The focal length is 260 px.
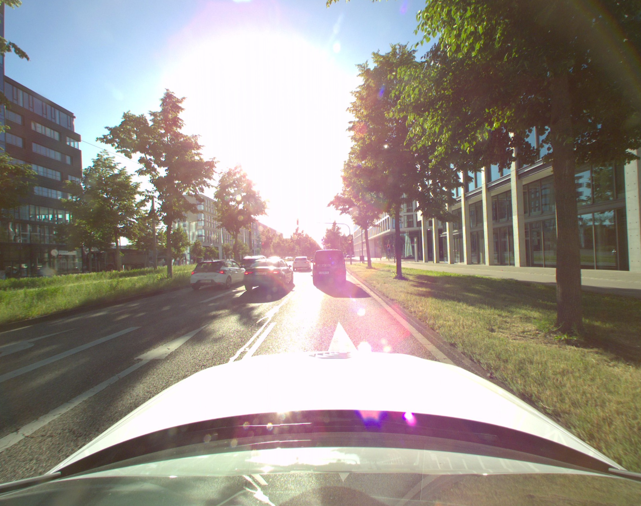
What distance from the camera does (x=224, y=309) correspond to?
25.3ft

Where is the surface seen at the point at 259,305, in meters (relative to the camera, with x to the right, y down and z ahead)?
(-1.93, 1.64, 8.23)

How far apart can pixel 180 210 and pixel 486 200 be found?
963 inches

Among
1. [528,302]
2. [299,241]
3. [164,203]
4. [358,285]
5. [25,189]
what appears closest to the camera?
[528,302]

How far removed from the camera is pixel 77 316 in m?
7.63

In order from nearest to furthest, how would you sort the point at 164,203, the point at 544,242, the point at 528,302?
the point at 528,302, the point at 164,203, the point at 544,242

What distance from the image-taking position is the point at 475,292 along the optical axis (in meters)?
8.38

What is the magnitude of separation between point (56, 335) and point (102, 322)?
978 millimetres

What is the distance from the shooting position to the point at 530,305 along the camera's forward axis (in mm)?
6317

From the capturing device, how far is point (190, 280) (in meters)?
14.5

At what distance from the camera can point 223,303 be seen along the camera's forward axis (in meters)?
8.74

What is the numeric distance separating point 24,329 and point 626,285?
57.8 feet

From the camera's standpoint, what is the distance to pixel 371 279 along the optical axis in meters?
13.4

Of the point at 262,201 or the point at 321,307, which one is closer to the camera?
the point at 321,307

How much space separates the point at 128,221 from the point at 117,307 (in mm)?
20431

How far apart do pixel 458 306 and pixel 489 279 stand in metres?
6.66

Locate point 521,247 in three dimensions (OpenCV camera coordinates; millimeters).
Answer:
(15138, -436, 19067)

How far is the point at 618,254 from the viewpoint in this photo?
14.2 metres

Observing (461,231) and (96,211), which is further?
(461,231)

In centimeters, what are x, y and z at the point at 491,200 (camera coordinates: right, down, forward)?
(1539, -466, 2282)

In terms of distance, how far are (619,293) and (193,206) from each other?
59.3 ft

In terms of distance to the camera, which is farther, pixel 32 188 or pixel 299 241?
pixel 299 241

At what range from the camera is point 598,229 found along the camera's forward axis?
602 inches
